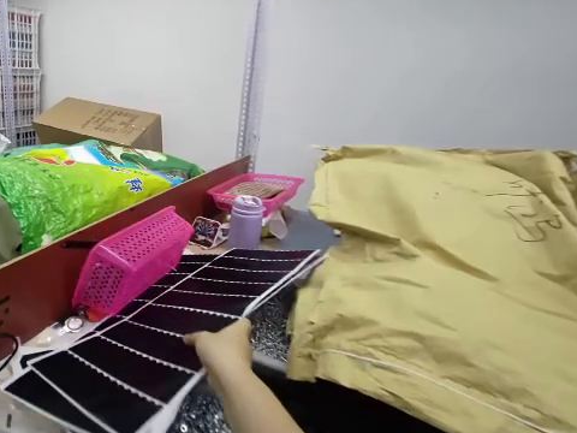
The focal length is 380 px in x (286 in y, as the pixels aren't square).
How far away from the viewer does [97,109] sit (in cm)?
143.1

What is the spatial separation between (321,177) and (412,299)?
0.481 metres

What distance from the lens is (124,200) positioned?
27.41 inches

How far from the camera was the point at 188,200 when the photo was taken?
3.148 feet

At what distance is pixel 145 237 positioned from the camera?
0.654 metres

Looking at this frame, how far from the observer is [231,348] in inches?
19.38

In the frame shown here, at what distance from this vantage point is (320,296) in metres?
0.628

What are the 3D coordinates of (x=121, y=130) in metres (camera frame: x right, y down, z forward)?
(-0.623, -0.427, 1.412)

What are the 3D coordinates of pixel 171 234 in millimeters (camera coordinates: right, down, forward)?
(-202, 54, 721)

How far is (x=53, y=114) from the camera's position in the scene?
1.337 meters

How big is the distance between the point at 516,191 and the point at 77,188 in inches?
29.52

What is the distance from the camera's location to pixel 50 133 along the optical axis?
1370mm

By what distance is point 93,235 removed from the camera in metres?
0.596

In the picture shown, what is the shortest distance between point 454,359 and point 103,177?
21.65 inches

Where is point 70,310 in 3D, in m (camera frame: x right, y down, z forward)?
(-0.344, 0.220, 0.618)
